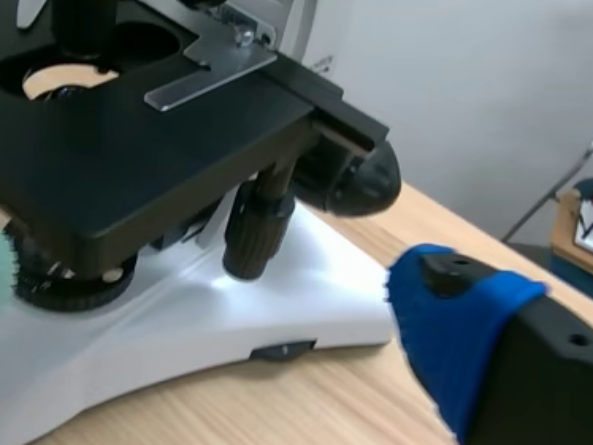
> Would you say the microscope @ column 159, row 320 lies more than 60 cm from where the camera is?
No.
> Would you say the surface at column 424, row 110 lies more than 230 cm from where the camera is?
No.
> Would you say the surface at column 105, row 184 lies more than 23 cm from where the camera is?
No.
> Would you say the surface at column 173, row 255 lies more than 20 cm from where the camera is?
Yes.
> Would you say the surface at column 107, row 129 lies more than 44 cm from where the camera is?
No.
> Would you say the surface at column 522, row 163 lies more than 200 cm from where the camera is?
No.
